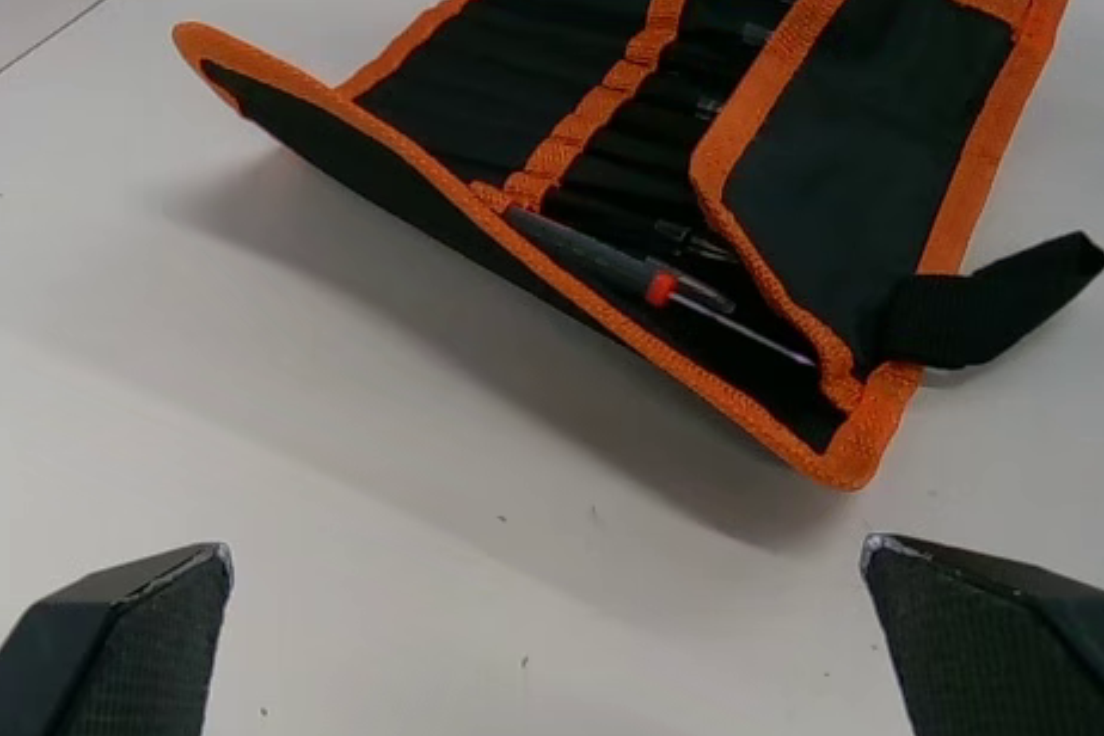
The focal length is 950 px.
Question: To look directly at the small black strap seen at <949, 323>, should a person sharing the camera's viewpoint turn right or left?
Answer: right

Question: Scanning the photo from the right edge inward, does the small black strap seen at <949, 323> show up earlier than the tool roll seen at <763, 99>?
Answer: yes

